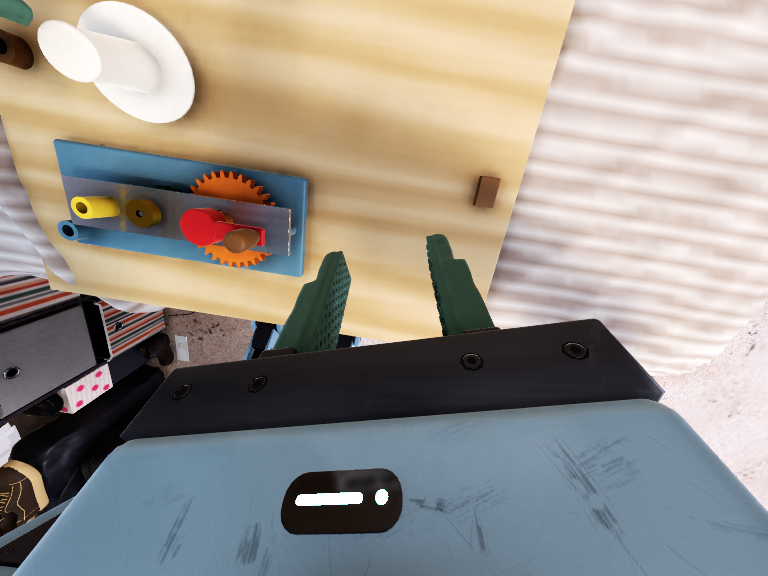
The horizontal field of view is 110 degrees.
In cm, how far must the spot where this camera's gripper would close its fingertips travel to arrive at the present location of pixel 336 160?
18.7

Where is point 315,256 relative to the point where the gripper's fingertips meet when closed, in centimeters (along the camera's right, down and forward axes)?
(-8.4, -2.1, 17.1)

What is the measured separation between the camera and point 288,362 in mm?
69

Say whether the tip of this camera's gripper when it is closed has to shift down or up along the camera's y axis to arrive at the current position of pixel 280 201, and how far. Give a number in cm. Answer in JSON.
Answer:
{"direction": "up", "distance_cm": 7.7}

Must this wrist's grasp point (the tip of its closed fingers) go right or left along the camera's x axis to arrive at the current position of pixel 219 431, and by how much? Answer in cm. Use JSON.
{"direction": "left", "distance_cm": 3.7}

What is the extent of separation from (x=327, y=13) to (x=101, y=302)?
4.263 feet

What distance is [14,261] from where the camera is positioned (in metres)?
0.366

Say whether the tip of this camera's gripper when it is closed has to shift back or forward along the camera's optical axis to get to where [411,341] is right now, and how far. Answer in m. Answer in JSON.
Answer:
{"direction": "back", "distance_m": 0.085}

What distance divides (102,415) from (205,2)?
155.6cm

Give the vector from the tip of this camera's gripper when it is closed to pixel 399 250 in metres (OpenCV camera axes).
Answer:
(0.017, -0.027, 0.164)

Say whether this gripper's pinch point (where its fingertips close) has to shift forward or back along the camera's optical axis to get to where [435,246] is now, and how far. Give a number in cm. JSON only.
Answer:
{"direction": "back", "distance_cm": 2.1}

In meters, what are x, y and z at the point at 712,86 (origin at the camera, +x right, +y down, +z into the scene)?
(0.314, -0.193, 0.258)

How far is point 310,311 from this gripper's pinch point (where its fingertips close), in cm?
6.0

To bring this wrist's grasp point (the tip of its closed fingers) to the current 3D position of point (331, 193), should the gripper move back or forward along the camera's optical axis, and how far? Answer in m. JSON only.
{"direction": "forward", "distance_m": 0.146}

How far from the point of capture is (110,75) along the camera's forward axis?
19.2 cm

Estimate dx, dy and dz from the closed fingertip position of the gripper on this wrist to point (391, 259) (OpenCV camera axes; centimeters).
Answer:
(0.7, -1.7, 16.8)

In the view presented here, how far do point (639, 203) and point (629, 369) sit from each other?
36.1cm

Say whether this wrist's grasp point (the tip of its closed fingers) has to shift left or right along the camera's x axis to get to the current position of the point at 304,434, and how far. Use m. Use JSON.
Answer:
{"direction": "left", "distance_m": 0.017}

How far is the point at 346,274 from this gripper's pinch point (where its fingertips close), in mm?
24

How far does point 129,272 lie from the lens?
0.341 meters
